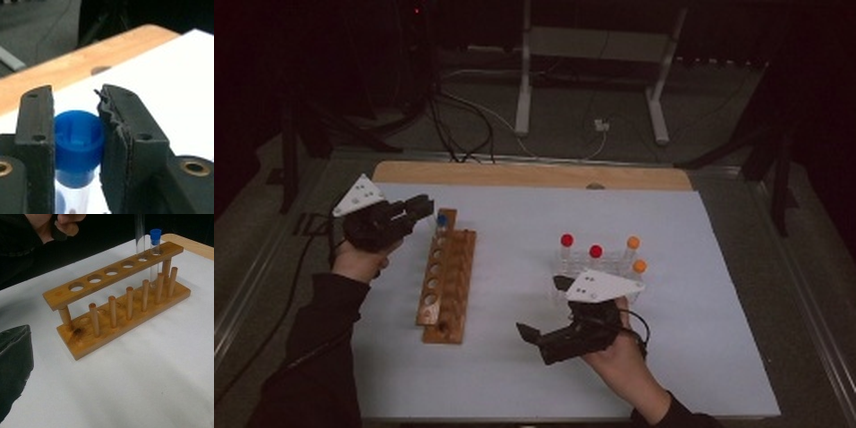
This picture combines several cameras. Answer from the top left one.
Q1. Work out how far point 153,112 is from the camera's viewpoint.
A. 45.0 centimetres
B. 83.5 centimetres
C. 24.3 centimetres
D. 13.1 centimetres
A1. A

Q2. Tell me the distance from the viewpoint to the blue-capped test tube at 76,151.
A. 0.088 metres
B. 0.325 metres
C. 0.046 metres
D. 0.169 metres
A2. A

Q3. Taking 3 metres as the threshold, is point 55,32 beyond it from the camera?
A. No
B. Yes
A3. A

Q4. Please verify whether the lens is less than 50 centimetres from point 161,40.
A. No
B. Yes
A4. A

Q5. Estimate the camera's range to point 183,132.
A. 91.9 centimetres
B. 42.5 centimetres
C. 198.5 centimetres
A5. B

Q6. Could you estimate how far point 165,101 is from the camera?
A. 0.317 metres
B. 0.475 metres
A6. B

